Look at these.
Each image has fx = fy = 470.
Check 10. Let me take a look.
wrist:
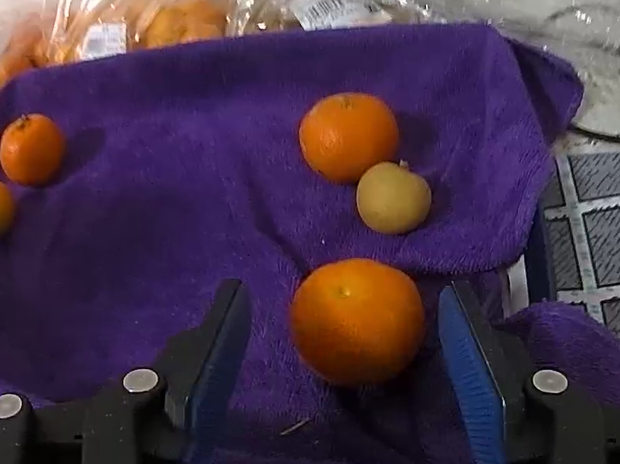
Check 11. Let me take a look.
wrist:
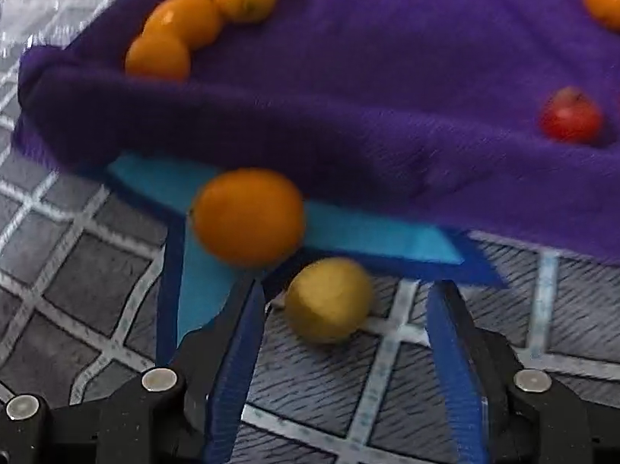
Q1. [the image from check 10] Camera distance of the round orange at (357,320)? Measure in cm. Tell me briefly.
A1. About 12.5 cm.

